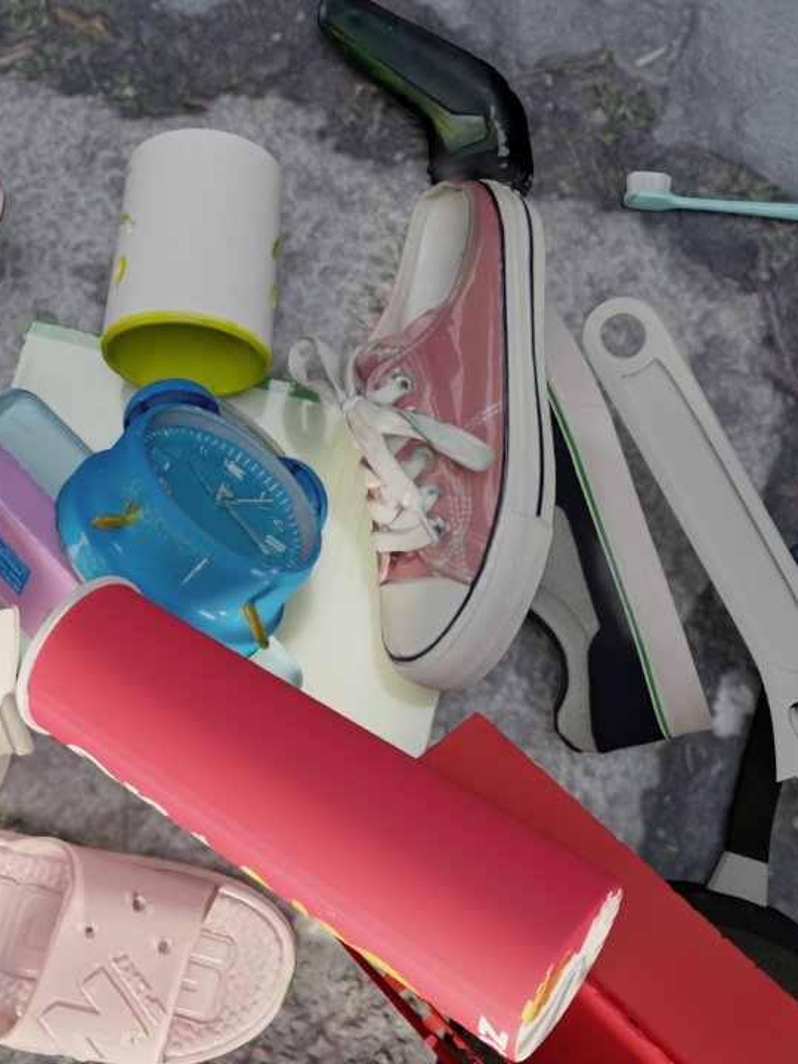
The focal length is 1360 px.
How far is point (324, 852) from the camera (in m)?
0.452
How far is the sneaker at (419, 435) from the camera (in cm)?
62.1
